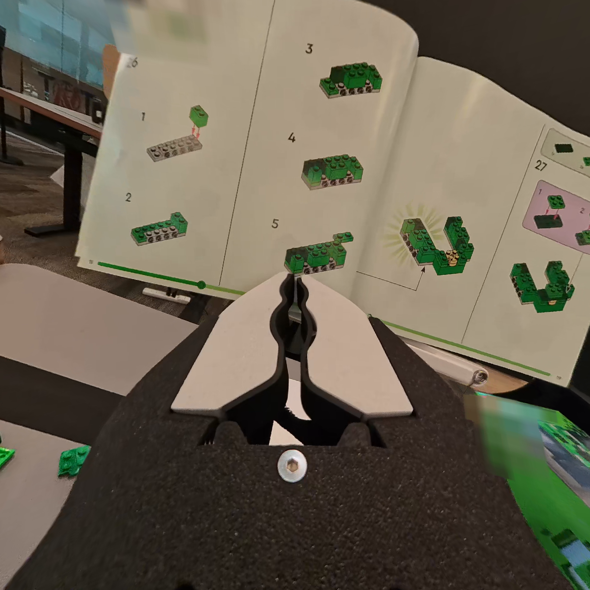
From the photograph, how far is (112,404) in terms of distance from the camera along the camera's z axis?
0.226 meters

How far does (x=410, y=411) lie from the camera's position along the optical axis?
64 mm

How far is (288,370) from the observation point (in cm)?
35.8

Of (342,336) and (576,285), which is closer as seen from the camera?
(342,336)

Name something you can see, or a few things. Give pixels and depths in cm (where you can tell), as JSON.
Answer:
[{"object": "green box", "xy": [552, 498]}, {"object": "booklet", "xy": [319, 159], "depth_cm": 15.4}]

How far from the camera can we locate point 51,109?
122.1 cm

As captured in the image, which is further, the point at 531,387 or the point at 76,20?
the point at 76,20

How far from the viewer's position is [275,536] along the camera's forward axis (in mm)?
41

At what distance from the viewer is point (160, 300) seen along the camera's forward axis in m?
1.498

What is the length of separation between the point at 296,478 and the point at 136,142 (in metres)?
0.190

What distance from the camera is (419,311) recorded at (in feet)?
0.572

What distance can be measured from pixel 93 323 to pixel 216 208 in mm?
256

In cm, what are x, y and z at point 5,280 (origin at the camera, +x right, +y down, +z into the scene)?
(-35.0, -1.7, 29.9)

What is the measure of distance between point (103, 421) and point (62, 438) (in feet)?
0.085

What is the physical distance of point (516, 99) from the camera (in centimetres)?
16.7

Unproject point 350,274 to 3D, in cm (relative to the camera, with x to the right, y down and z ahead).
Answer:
(3.7, -1.4, 16.4)

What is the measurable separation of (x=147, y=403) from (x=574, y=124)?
29.9cm
